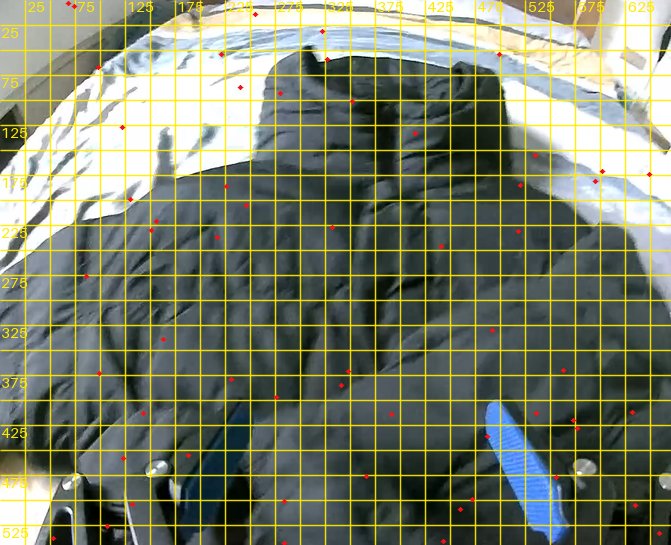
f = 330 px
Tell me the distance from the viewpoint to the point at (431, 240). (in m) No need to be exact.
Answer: 0.25
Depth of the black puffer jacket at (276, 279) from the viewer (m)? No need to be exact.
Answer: 0.23
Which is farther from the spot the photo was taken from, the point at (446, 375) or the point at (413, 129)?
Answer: point at (413, 129)
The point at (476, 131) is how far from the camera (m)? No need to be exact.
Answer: 0.30
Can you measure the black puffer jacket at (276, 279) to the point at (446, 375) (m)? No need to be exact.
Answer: 0.13
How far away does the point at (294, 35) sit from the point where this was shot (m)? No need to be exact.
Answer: 0.71
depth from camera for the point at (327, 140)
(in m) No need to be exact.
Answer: 0.30
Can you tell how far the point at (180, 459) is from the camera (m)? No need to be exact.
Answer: 0.07
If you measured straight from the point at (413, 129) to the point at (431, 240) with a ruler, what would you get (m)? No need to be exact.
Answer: 0.13
